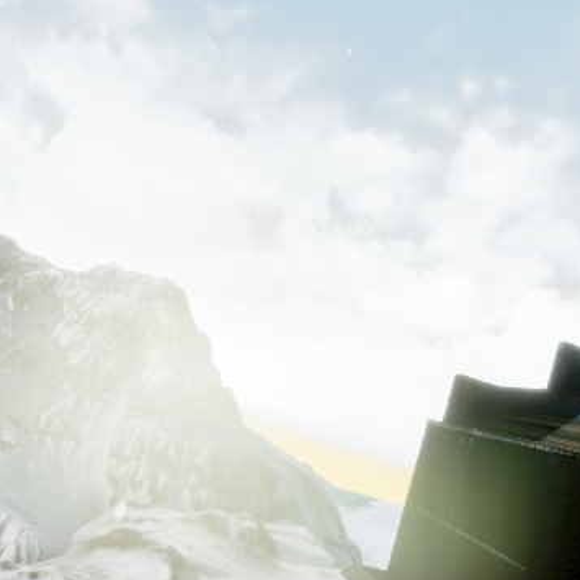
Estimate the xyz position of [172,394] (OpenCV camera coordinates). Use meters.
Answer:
(-2.62, 2.37, 11.15)

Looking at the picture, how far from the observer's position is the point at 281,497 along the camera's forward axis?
1124cm

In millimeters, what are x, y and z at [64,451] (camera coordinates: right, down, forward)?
(-4379, 3162, 9387)

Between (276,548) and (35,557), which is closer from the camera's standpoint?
(35,557)

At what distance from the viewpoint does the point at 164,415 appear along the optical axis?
10634 mm

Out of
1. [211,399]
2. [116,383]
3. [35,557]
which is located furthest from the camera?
[211,399]

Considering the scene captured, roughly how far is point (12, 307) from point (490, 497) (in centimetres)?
1090

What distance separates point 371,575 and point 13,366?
8.36 metres

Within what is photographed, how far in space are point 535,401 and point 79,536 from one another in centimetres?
739

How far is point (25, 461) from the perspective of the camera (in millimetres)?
8627

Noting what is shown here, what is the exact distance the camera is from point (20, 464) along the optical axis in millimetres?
8481

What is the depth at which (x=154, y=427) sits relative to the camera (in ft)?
34.0

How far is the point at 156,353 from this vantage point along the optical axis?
39.3 ft

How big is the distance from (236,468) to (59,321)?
6022mm

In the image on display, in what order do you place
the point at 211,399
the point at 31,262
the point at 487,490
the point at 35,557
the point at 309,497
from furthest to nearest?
the point at 31,262 > the point at 309,497 > the point at 211,399 > the point at 487,490 > the point at 35,557

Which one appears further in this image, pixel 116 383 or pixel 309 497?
pixel 309 497

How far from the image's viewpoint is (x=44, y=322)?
12.7 m

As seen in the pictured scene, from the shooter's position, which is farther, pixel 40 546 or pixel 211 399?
pixel 211 399

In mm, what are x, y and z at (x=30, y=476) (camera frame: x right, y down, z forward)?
(-4547, 3275, 8342)

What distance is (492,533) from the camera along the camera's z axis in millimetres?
6748

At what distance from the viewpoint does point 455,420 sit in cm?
903

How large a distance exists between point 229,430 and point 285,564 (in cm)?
452

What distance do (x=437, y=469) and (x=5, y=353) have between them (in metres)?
9.11
